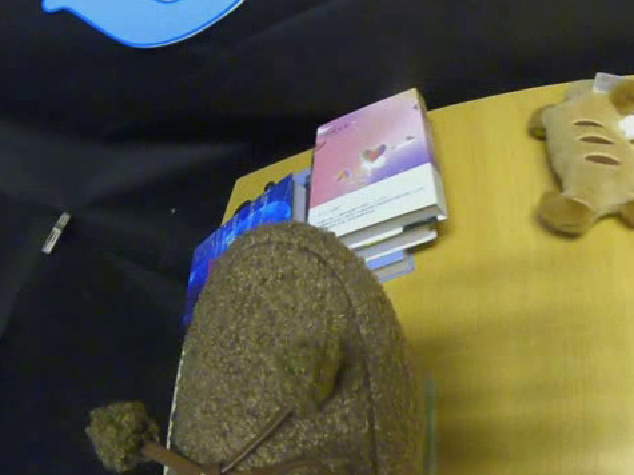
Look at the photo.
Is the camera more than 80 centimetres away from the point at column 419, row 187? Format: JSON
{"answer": false}
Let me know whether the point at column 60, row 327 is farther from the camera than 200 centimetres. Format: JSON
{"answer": false}
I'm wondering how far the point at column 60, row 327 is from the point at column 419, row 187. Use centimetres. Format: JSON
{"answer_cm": 88.6}
